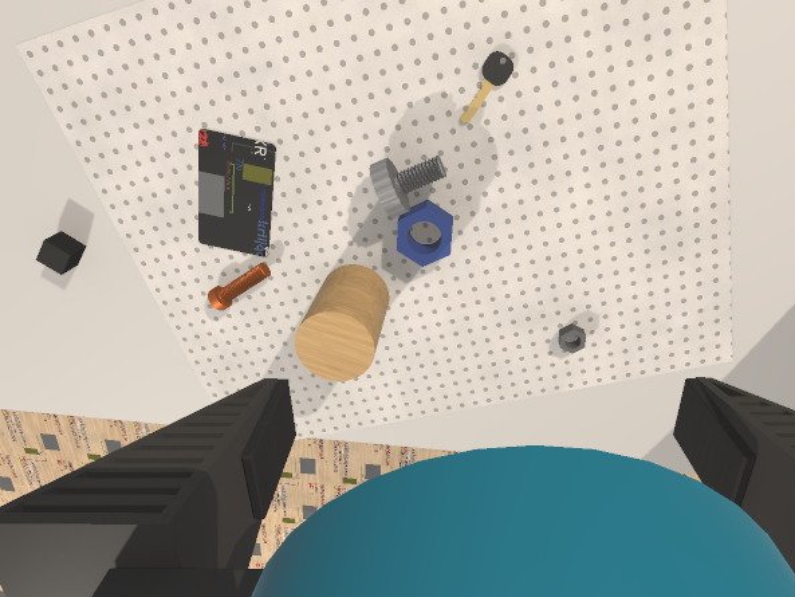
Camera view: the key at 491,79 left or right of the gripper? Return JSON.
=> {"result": "right"}
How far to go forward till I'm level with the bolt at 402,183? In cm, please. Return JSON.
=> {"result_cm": 26.3}
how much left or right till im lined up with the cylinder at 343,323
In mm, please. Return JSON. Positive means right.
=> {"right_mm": -71}
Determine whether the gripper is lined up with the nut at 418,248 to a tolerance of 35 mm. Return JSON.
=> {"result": false}
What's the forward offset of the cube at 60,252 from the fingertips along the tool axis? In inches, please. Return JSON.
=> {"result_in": 11.0}
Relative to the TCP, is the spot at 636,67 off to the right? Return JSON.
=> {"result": true}
